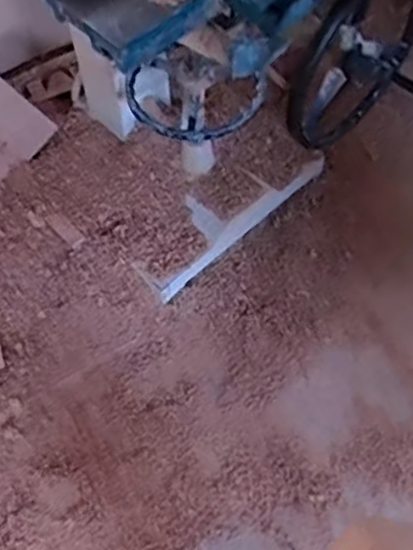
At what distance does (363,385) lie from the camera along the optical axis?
5.030ft

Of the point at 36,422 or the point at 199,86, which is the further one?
the point at 36,422

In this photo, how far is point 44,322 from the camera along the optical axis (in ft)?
5.226

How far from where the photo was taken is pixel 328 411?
1512 millimetres

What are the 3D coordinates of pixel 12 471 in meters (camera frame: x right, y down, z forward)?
(-0.453, 0.459, 1.454)

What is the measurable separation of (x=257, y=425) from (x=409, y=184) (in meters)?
0.772

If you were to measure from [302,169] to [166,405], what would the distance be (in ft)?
2.320

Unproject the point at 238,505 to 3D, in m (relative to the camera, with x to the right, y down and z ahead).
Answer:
(0.071, 0.515, 1.406)

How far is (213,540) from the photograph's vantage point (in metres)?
1.375

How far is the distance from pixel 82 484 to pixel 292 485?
18.88 inches

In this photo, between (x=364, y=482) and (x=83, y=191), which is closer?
(x=364, y=482)

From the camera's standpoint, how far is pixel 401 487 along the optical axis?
55.68 inches

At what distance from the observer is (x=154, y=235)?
1618 mm

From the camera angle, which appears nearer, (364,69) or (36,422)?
(364,69)

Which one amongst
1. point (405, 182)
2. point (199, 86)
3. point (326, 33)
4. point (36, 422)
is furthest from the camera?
point (405, 182)

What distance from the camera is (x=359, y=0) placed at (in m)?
0.896

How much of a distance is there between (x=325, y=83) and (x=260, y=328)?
742mm

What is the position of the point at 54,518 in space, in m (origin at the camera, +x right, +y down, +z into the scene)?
(-0.342, 0.549, 1.405)

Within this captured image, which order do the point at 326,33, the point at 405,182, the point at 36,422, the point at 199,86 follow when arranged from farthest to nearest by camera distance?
the point at 405,182
the point at 36,422
the point at 199,86
the point at 326,33

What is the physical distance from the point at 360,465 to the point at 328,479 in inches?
3.22

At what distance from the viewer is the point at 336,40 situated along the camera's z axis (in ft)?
3.167

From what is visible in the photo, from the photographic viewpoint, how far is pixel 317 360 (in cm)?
156.7

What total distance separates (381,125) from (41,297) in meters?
1.018
